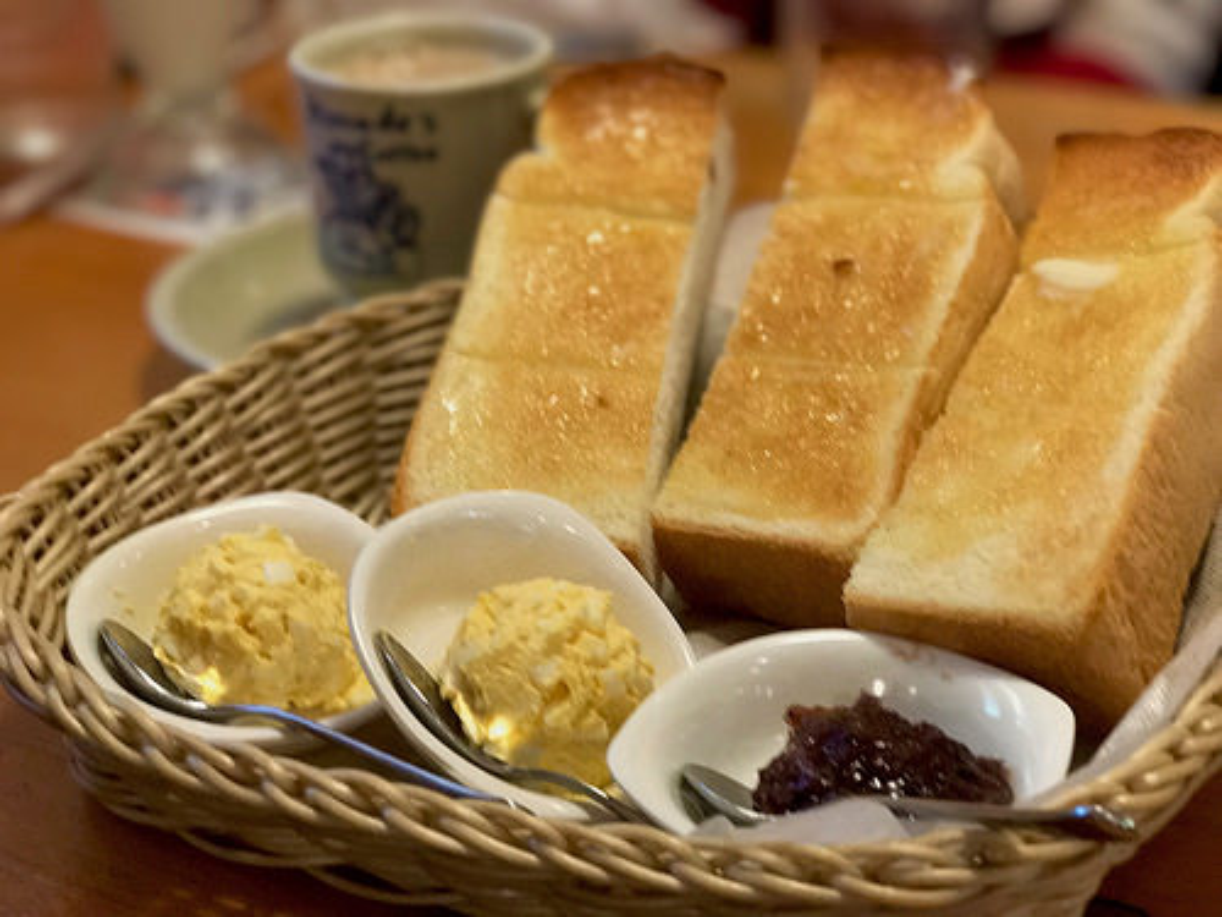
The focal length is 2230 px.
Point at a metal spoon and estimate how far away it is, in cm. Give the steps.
Pixel: (920, 808)
Opposite edges: (685, 783), (1135, 827)
Span in the image = √((1135 − 685)² + (827 − 783)²) = 452 px
Actual span ≈ 8.8 cm
Distance from the camera = focal length × actual span ÷ span in the image = 2230 × 8.8 ÷ 452 = 43.4 cm
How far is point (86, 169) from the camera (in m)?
0.846
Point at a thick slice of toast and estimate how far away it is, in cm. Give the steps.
Pixel: (834, 368)
Opposite edges: (727, 607), (951, 79)
Span in the image = √((951 − 727)² + (607 − 79)²) = 574 px
Actual span ≈ 13.5 cm
Distance from the camera = focal length × actual span ÷ span in the image = 2230 × 13.5 ÷ 574 = 52.4 cm
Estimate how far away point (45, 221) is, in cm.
81.0
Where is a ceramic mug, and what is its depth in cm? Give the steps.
Pixel: (411, 135)
Opposite edges: (348, 287), (465, 15)
Span in the image = √((465 − 348)² + (287 − 15)²) = 296 px
Actual span ≈ 8.7 cm
Distance from the camera = focal length × actual span ÷ span in the image = 2230 × 8.7 ÷ 296 = 65.5 cm
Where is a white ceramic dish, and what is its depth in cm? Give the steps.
Pixel: (829, 676)
Opposite edges: (624, 725), (1059, 700)
Span in the image = √((1059 − 624)² + (725 − 700)²) = 436 px
Actual span ≈ 8.9 cm
Distance from the camera = focal length × actual span ÷ span in the image = 2230 × 8.9 ÷ 436 = 45.5 cm
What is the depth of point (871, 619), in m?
0.476
